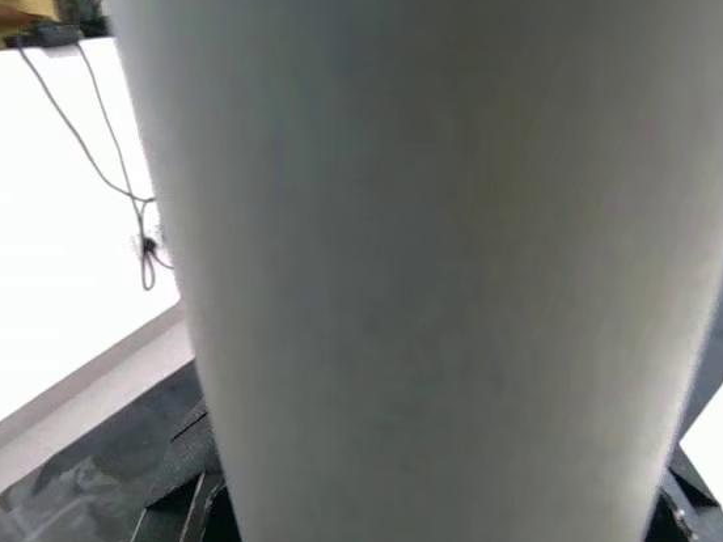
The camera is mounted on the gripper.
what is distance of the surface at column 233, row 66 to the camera I'd estimate 3.9 centimetres.
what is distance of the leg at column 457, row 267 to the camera I'd estimate 4.2 centimetres.
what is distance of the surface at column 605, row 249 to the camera I'd estimate 4.2 centimetres.
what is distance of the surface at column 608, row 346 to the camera I'd estimate 4.7 centimetres.
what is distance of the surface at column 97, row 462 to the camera I'd estimate 25.6 centimetres.
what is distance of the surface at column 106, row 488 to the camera I'd estimate 24.1 centimetres.
